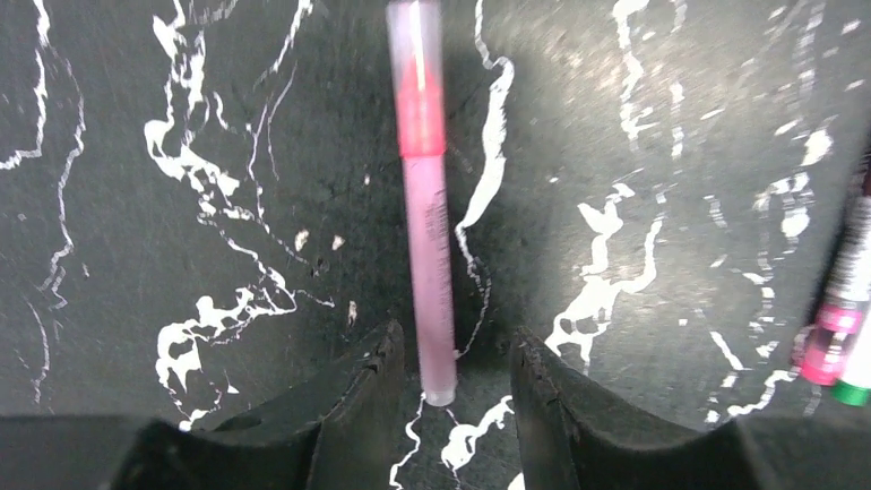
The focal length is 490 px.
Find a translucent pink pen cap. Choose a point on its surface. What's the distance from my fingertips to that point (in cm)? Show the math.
Where the fingertips would meet: pixel (453, 334), depth ≈ 14.9 cm
Translucent pink pen cap: pixel (422, 95), depth ≈ 12.6 cm
Ahead = object depth - fingertip depth = 12.6 - 14.9 = -2.3 cm
Right of the fingertips ≈ -0.8 cm
Down from the fingertips ≈ -6.4 cm
Straight-line distance = √(ahead² + right² + down²) = √((-2.3)² + (-0.8)² + (-6.4)²) = 6.8 cm
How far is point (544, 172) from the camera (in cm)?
14.4
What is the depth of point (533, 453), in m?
0.096
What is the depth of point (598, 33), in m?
0.130
